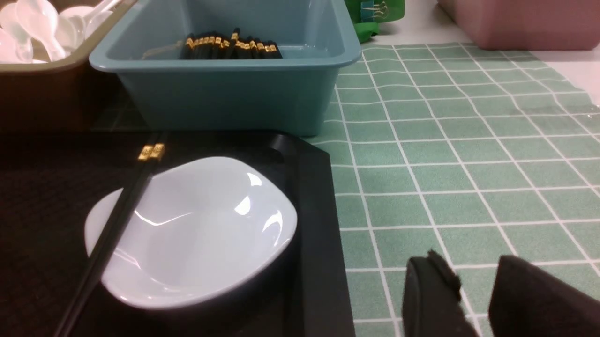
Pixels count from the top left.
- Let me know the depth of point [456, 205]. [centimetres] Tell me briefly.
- Somewhere near 35.8 cm.
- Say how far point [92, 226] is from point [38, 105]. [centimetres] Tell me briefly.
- I'd say 17.9 cm.
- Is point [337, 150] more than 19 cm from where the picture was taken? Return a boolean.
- True
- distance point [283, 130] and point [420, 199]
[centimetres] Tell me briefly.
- 15.3 cm or so.
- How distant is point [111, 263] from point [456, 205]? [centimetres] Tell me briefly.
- Best guess: 26.5 cm.
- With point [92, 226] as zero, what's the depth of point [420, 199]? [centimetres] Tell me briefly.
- About 8.1 cm further away.
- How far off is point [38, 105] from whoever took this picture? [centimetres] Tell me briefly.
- The camera is 39.0 cm from point [38, 105].
